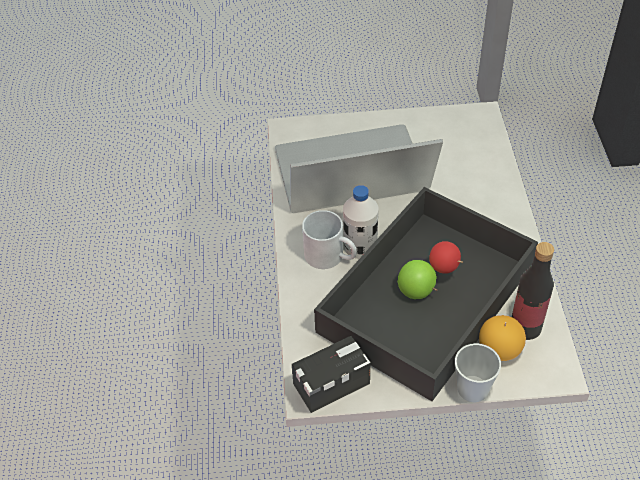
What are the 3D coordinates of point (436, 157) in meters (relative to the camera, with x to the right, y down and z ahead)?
(0.235, -0.167, 1.828)

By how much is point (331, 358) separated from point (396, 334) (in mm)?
169

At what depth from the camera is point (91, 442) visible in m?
2.430

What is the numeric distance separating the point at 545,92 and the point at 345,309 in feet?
6.099

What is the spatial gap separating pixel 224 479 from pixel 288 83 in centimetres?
158.9

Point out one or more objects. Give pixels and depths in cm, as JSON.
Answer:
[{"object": "box", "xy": [331, 373], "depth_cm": 157.8}, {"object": "bottle", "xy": [360, 221], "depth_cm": 174.8}]

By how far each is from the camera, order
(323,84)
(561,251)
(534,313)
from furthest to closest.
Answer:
(323,84), (561,251), (534,313)

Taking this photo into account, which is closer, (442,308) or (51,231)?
(442,308)

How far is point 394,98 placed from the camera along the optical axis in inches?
130.03

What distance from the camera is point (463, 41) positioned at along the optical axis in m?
3.509

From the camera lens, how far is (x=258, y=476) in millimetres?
2352

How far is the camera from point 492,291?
1.768 meters

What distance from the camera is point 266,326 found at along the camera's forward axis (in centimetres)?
266.0

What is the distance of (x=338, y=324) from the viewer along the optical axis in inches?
64.70

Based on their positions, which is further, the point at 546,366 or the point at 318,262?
the point at 318,262

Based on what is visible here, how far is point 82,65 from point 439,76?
136.6cm

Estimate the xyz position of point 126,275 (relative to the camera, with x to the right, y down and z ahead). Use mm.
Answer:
(-599, 110, 2800)

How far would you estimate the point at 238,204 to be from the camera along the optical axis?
2.982 meters
